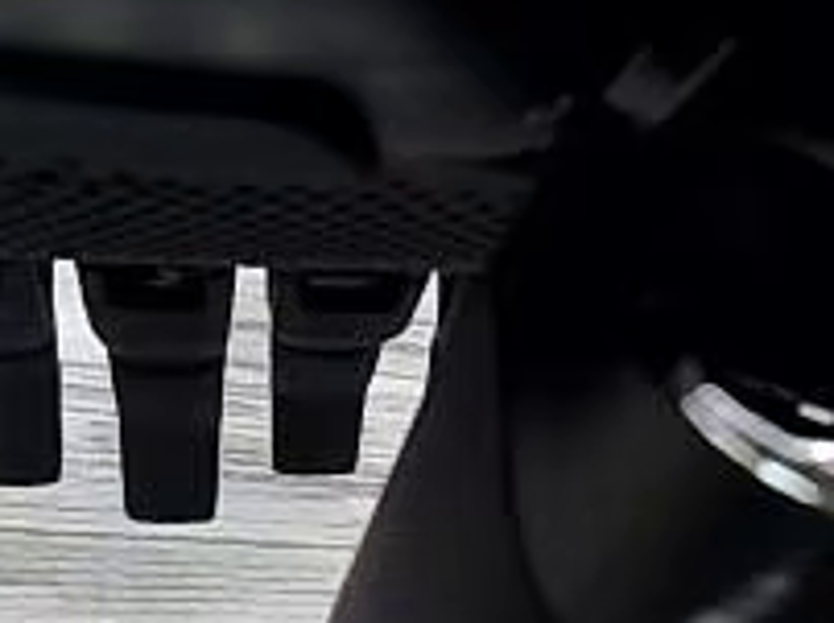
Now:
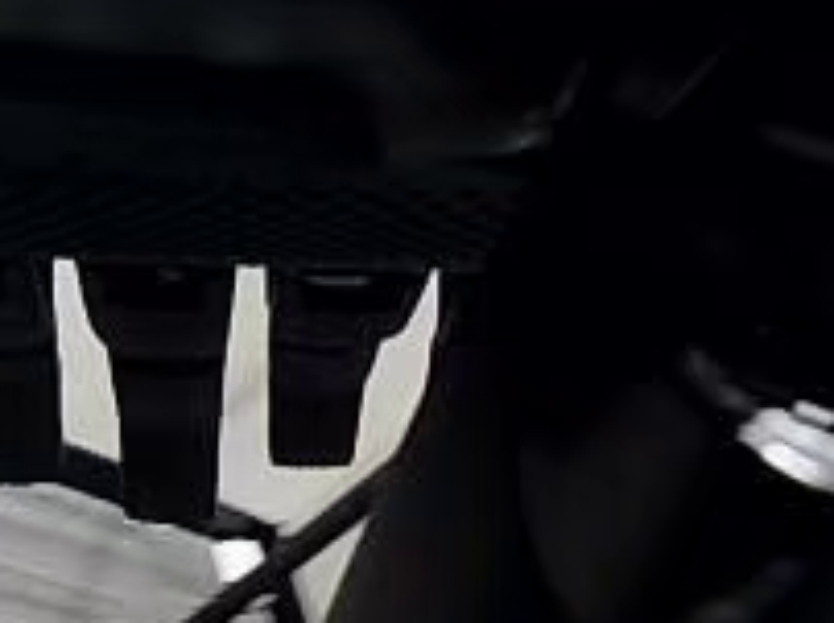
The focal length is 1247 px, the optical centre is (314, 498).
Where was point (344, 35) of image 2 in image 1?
on the gripper
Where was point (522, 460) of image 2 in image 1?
on the gripper
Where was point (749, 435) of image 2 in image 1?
moved
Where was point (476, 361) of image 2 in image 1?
on the gripper
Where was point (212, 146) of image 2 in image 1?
on the gripper
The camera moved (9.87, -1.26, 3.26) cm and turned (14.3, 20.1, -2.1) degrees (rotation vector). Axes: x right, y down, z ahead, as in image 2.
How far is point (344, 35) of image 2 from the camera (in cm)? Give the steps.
Same point in image 1: it moves with the camera, so can't triangulate
Estimated depth ≈ 6.2 cm
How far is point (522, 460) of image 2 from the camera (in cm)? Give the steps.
Same point in image 1: it moves with the camera, so can't triangulate
Estimated depth ≈ 8.2 cm
